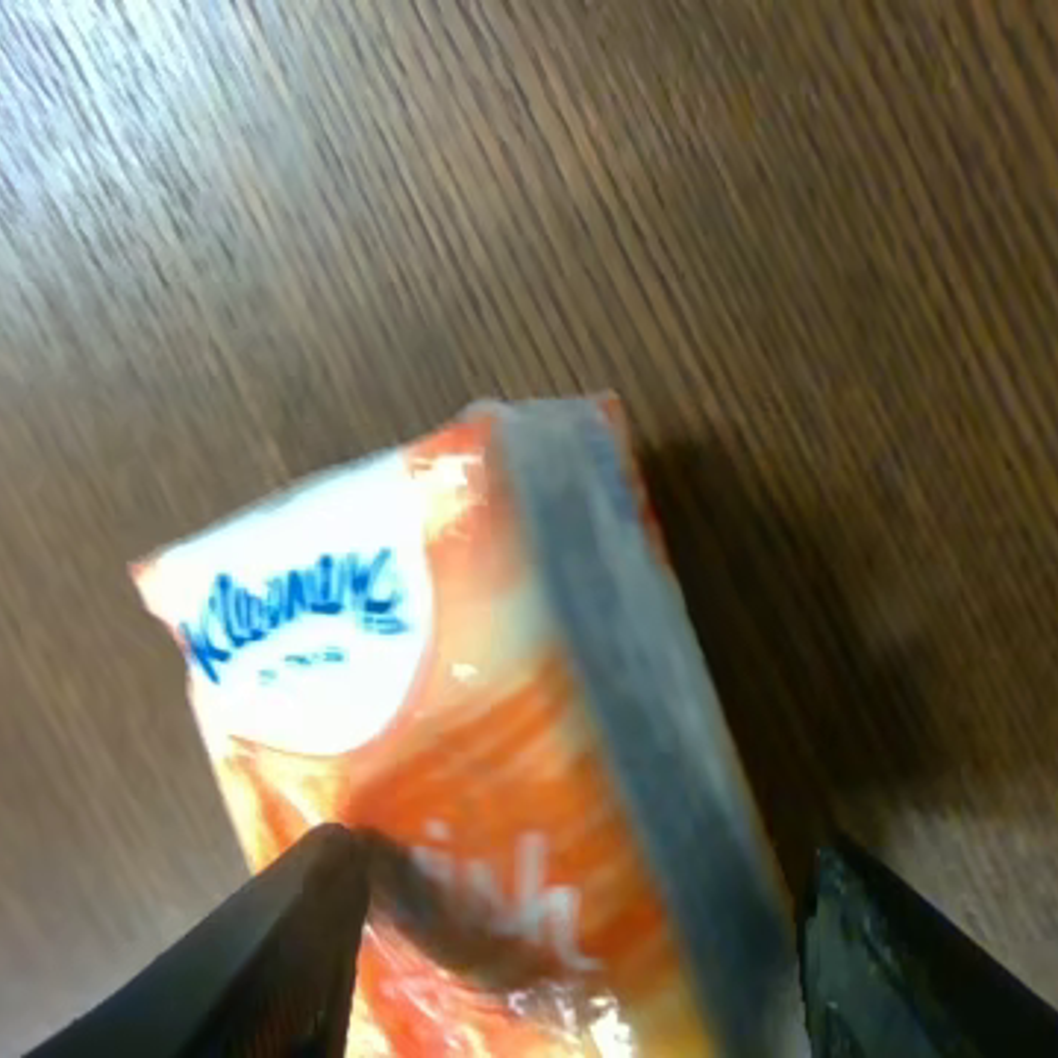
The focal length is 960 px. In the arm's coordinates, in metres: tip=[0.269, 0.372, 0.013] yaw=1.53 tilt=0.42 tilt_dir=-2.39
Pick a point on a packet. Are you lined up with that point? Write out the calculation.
Packet: pixel (451, 692)
Spot straight below the gripper: (574, 876)
Gap right in the image ≈ -0.005 m
Gap up in the image ≈ 0.024 m
Image right, in the arm's axes = (cos(yaw), sin(yaw)) = (cos(1.53), sin(1.53)) = (0.041, 0.999)
Image up, in the arm's axes = (-sin(yaw), cos(yaw)) = (-0.999, 0.041)
Move = gap right × image right + gap up × image up = -0.005 × (0.041, 0.999) + 0.024 × (-0.999, 0.041) = (-0.024, -0.004) m
New position = tip + move = (0.269, 0.372) + (-0.024, -0.004) = (0.245, 0.368) m
Length of the move = √((-0.024)² + (-0.004)²) = 0.024 m
Lined up (within 0.02 m)? 0.024 ≥ 0.02, so no
